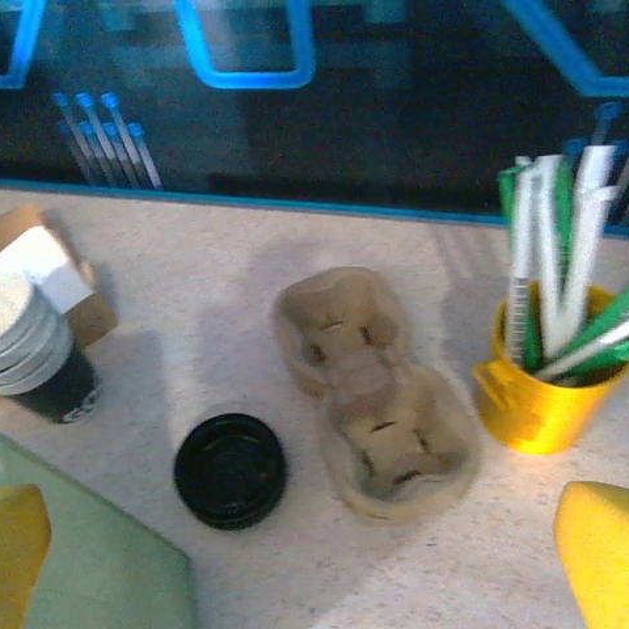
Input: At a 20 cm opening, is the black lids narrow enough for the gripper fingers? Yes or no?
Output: yes
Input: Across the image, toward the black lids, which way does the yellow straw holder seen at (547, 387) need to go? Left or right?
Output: left
